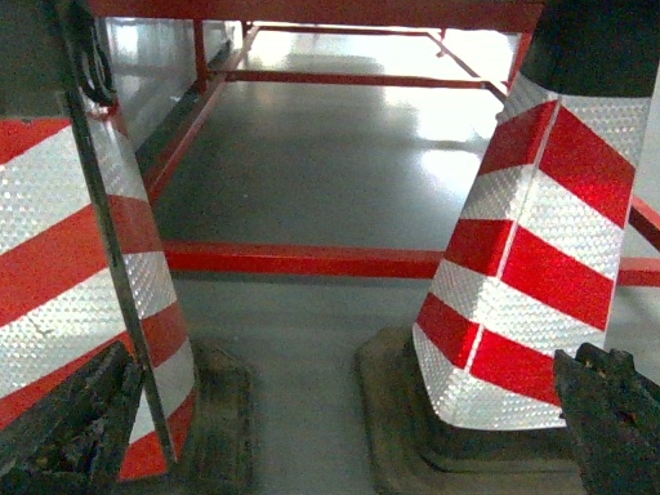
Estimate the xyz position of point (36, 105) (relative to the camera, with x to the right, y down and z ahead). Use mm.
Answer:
(-219, -107, 380)

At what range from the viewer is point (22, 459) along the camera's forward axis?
0.066m

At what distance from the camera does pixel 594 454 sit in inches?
3.66

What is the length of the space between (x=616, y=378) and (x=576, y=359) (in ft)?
0.035

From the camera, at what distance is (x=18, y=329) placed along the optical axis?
0.447m

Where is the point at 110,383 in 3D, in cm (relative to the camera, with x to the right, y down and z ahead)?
(-3.7, 2.3, 8.6)

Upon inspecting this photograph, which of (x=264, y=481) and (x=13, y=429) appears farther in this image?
(x=264, y=481)

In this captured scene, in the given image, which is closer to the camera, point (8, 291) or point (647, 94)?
point (8, 291)

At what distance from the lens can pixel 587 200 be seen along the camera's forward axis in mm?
542

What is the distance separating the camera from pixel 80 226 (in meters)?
0.423

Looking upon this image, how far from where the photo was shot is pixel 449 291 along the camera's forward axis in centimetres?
67.1

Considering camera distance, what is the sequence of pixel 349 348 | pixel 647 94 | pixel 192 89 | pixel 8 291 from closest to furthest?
1. pixel 8 291
2. pixel 647 94
3. pixel 349 348
4. pixel 192 89

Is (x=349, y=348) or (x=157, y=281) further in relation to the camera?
(x=349, y=348)

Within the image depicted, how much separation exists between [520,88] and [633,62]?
103 mm

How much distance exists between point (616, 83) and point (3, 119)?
53.0 cm

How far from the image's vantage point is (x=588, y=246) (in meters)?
0.564

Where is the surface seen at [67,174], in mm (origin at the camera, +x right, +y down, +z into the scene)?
(-208, -58, 404)

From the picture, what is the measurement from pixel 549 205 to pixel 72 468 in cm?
54.2

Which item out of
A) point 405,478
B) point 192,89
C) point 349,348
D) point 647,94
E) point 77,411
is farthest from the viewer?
point 192,89

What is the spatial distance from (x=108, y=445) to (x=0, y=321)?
44.3 centimetres

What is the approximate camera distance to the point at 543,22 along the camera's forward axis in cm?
51.9

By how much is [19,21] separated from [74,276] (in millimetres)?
202

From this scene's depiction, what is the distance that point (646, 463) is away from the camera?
0.080m
